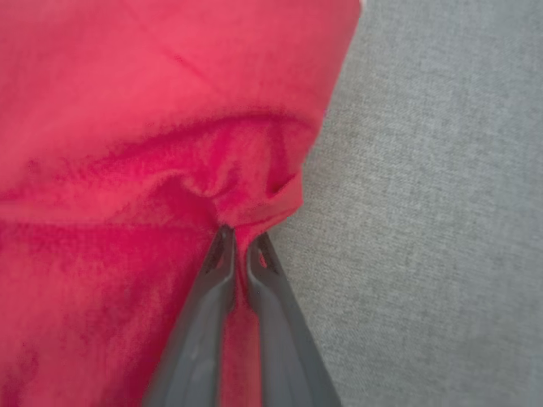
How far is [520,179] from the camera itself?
11.0cm

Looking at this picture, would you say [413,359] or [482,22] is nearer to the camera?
[413,359]

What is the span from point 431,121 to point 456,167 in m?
0.020

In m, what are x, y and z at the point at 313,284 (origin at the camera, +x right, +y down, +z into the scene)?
(0.016, 0.032, 0.107)

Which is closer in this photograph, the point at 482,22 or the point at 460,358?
the point at 460,358

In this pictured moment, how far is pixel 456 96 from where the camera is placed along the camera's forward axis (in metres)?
0.116

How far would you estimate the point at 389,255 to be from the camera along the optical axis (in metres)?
0.107

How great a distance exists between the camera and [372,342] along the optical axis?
103mm

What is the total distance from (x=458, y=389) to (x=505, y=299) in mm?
38

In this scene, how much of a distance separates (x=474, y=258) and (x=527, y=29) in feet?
0.329

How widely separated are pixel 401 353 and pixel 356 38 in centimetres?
12.8

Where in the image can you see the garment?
(86, 142)

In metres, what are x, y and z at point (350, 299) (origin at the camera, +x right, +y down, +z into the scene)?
(0.031, 0.037, 0.105)

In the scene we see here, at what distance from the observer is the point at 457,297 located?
0.104 metres

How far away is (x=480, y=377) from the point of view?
0.100 metres

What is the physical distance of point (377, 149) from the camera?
11.3 cm

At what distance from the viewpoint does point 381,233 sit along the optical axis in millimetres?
108
